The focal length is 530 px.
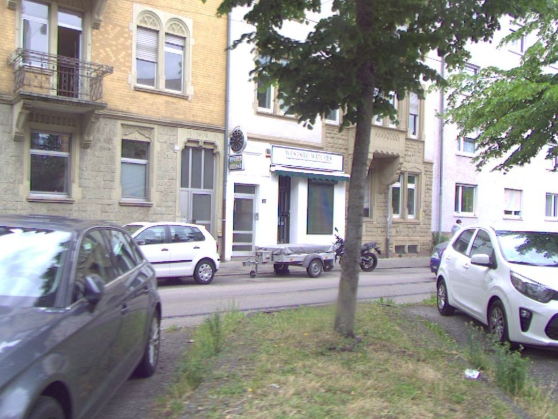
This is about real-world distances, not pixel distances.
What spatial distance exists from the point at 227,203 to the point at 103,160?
15.4ft

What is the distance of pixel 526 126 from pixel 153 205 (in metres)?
10.2

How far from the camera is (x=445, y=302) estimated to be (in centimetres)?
904

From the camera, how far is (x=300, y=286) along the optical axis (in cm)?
1229

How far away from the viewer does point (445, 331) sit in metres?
7.36

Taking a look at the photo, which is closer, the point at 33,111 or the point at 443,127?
the point at 33,111

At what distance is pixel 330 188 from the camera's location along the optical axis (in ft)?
71.0

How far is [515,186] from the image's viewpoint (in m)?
31.7

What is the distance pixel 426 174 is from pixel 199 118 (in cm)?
1278

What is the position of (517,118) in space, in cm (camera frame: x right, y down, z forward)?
(423, -156, 1027)

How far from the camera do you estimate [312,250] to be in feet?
49.9

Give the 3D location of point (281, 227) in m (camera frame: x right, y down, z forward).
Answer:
(0.06, 0.68, 20.58)

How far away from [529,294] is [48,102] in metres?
11.9

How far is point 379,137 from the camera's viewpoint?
2206 centimetres

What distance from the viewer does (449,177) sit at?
27.2 meters

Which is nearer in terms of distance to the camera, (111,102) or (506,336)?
(506,336)

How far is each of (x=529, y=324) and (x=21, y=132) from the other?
12.6m

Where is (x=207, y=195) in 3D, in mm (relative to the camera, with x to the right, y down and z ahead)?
(-2484, -463, 17946)

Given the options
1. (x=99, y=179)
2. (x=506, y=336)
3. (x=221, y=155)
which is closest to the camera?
(x=506, y=336)

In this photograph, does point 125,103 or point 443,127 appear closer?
point 125,103

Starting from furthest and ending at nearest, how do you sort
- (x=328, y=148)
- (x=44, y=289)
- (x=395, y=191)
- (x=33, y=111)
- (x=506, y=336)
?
(x=395, y=191) > (x=328, y=148) > (x=33, y=111) > (x=506, y=336) > (x=44, y=289)

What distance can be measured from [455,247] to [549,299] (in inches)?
86.5

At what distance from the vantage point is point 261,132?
19.3 m
